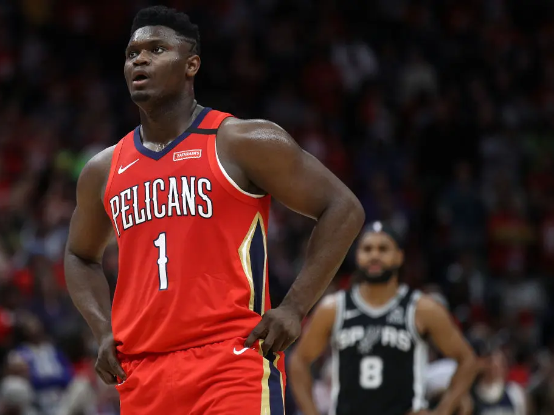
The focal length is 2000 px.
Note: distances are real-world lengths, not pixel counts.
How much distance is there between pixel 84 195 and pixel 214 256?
1174 mm

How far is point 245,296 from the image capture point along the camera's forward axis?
8.34 metres

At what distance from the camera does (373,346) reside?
47.1 ft

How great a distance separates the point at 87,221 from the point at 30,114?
19.5 meters

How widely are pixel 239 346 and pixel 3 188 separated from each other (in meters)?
17.8

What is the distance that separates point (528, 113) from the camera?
110 ft

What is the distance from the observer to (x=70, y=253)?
31.3ft

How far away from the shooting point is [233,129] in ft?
28.1

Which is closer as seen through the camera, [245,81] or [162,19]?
[162,19]

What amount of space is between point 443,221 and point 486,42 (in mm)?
6336

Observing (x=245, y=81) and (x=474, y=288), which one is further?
(x=245, y=81)

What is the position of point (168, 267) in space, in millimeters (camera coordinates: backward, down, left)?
(-8313, 248, 451)

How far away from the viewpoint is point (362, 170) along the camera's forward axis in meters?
31.0

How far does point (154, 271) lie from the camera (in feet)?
27.4

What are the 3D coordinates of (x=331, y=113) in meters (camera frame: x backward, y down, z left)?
(-33.03, -1.55, -0.90)

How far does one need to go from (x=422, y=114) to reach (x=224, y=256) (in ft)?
82.3

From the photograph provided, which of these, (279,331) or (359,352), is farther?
(359,352)

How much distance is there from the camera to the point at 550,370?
23136mm

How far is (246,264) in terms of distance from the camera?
27.6ft

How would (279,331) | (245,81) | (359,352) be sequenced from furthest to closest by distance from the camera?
(245,81)
(359,352)
(279,331)

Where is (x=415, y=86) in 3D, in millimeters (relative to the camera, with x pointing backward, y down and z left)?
(-33872, -2054, -2343)

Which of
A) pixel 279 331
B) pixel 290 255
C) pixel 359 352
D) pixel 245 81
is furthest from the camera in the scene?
pixel 245 81

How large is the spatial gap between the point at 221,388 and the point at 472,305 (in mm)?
19282
